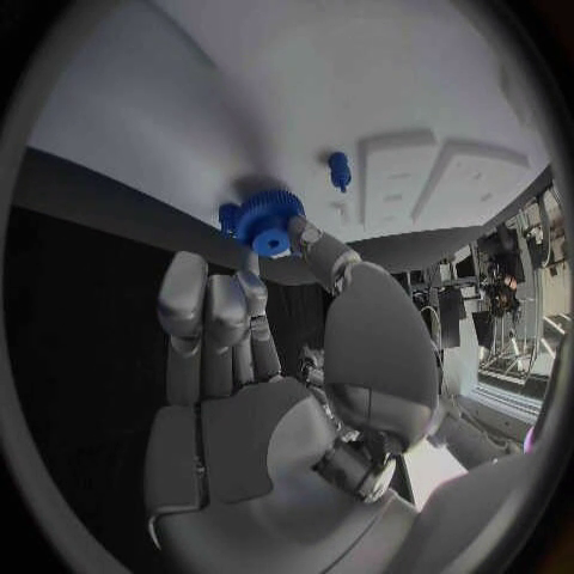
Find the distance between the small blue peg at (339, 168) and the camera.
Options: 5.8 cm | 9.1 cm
9.1 cm
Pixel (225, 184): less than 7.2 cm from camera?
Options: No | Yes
No
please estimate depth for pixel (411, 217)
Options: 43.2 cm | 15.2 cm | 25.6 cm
15.2 cm
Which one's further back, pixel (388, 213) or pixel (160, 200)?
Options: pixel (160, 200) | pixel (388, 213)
pixel (388, 213)
